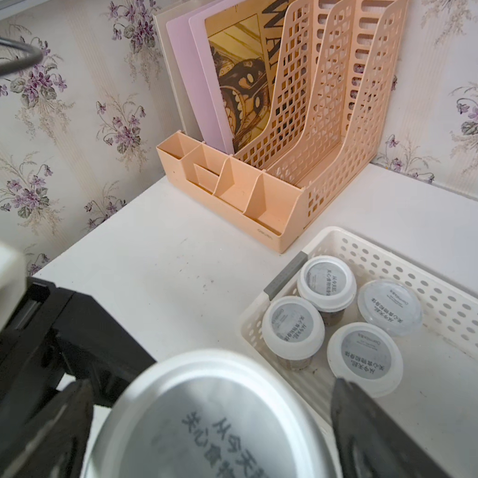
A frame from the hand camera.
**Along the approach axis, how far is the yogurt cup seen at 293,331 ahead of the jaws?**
213 mm

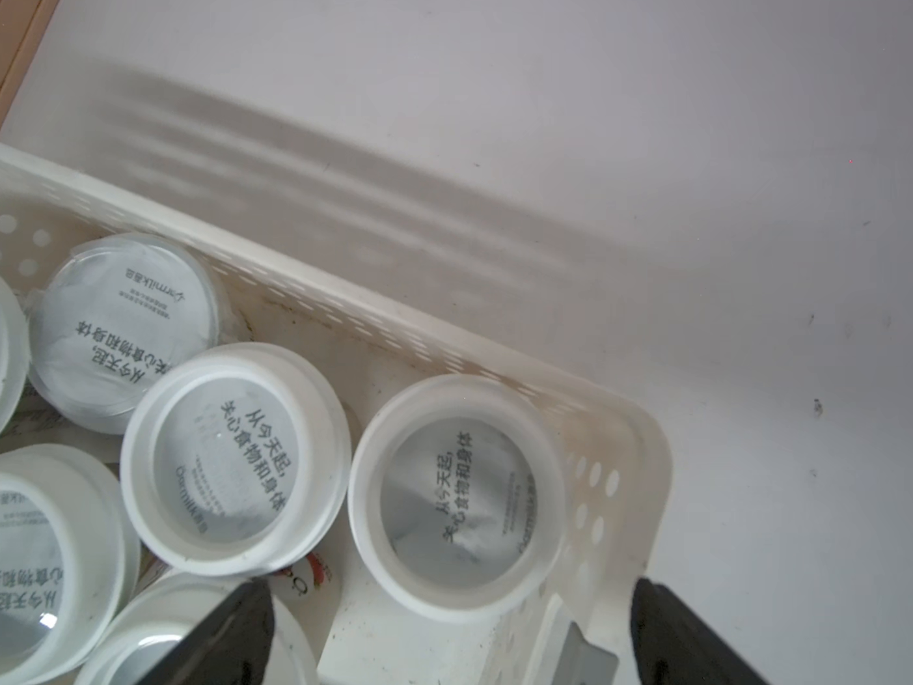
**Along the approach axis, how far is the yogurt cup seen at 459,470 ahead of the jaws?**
49 mm

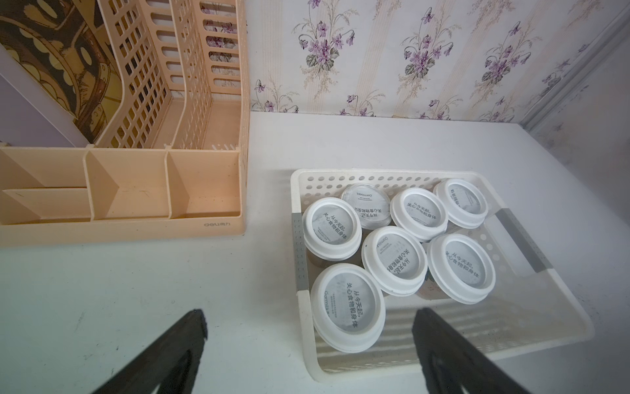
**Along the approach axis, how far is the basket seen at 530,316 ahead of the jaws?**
111 mm

